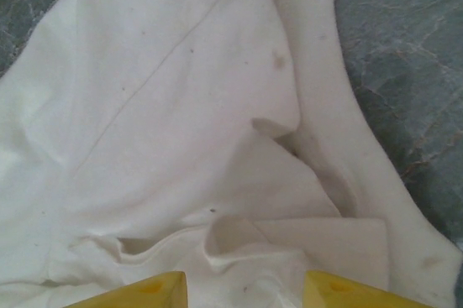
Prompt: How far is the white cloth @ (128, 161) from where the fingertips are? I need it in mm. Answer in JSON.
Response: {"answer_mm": 115}

